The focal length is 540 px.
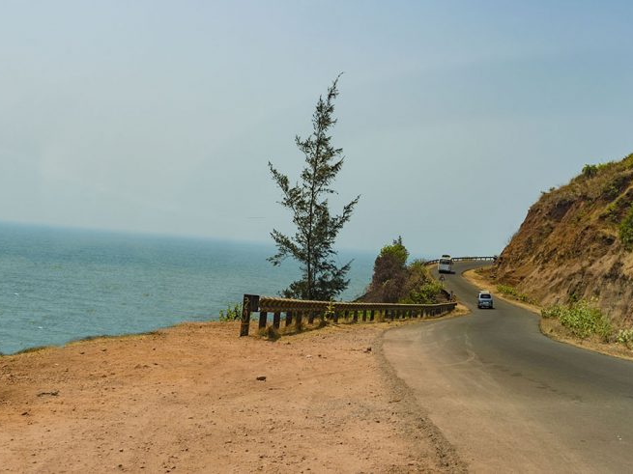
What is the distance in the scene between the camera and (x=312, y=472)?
17.1 feet

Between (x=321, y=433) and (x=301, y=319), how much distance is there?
1203 cm

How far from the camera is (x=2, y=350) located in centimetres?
2515

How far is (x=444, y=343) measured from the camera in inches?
670

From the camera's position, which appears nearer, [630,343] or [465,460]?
[465,460]

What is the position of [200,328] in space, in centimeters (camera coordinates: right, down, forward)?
(-357, 285, 1701)

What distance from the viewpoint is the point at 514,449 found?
231 inches

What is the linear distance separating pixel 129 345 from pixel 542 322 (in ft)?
84.6

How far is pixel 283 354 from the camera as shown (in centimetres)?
1290

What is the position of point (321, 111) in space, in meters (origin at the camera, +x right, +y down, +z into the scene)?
(0.34, -7.81, 33.81)

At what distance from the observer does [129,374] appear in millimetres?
10351

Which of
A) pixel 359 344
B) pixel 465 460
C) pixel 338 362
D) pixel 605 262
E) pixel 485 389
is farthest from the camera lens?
pixel 605 262

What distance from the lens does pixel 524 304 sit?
50.1 metres

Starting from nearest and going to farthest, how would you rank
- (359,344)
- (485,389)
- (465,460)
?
(465,460) < (485,389) < (359,344)

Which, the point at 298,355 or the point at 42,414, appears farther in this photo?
the point at 298,355

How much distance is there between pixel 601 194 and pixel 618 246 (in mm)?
11903

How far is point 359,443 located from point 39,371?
727 centimetres

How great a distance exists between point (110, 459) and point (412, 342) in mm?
12271

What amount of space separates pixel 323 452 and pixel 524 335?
18097 mm

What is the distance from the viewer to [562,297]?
44920mm

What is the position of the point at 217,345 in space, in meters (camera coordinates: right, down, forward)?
(-2.46, 2.72, 13.77)

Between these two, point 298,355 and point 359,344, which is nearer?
point 298,355

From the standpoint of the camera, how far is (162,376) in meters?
10.2
